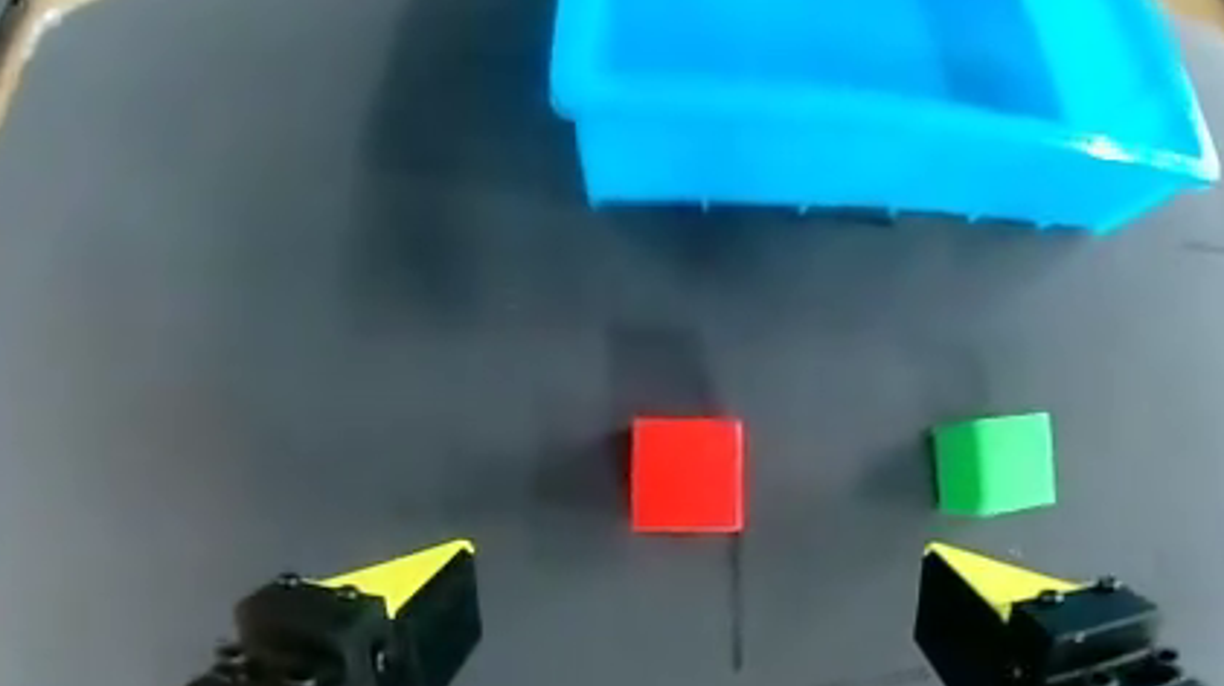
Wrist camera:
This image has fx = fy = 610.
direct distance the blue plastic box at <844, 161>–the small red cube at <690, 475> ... 4 inches
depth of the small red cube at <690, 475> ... 6 inches
